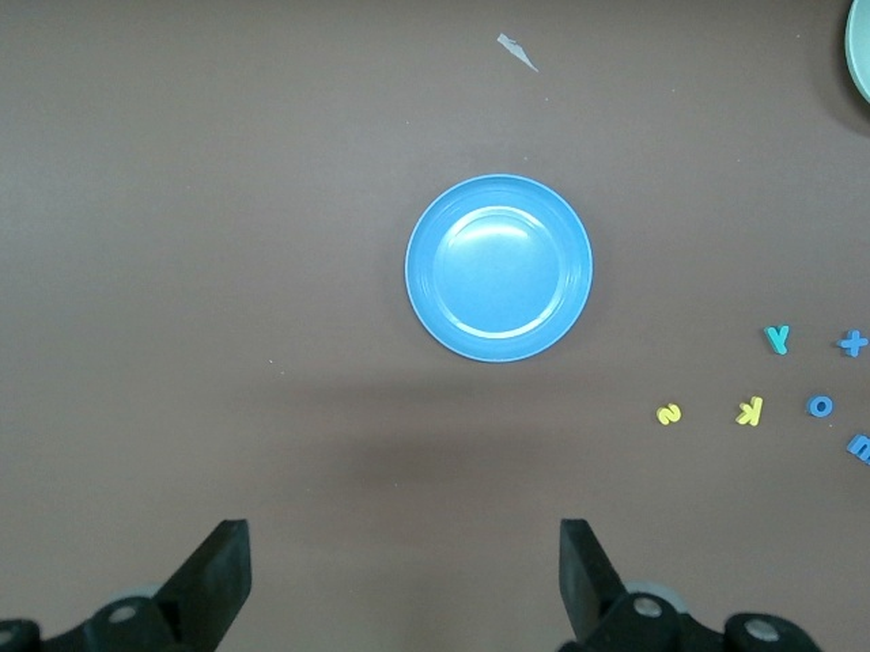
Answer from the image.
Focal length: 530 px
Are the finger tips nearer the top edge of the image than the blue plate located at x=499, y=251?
no
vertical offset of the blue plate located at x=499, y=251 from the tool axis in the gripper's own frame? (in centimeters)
up 11.3 centimeters
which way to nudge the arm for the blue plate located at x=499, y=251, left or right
right
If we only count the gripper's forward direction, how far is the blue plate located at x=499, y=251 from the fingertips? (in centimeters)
41.7 centimeters
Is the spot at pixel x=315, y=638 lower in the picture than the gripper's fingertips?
yes
